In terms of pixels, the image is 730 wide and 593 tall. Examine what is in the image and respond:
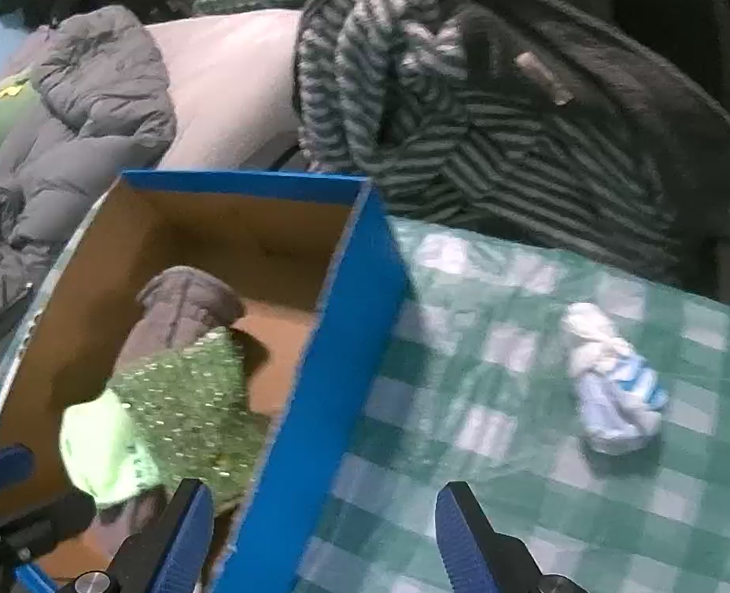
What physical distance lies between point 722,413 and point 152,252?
1.526ft

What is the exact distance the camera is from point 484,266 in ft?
1.144

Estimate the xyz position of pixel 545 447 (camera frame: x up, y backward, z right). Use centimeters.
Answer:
(-9.1, -27.9, 11.5)

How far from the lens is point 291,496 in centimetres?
24.3

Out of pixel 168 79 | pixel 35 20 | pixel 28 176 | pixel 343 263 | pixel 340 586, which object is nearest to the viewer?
pixel 343 263

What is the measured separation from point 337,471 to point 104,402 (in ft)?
0.533

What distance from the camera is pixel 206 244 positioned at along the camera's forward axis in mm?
425

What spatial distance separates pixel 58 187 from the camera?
0.835 meters

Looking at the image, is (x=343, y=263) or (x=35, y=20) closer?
(x=343, y=263)

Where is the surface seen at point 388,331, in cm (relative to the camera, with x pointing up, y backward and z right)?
(-2.4, -33.8, 1.6)

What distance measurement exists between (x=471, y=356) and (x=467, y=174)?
0.283m

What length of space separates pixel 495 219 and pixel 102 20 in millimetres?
1264

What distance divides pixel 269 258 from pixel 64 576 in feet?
0.973

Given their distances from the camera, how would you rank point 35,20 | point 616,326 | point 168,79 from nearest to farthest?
1. point 616,326
2. point 168,79
3. point 35,20

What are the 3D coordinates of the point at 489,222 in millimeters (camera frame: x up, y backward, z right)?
(92, -576, 151)

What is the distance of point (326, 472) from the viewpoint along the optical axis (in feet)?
0.939

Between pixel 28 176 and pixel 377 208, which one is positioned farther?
pixel 28 176

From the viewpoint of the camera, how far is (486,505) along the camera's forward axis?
0.893 feet

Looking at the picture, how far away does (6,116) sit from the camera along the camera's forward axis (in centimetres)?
106.8

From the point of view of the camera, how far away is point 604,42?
1.170ft

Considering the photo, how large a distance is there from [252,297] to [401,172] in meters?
0.249

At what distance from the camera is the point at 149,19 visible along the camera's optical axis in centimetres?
159.4

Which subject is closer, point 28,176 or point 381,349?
point 381,349
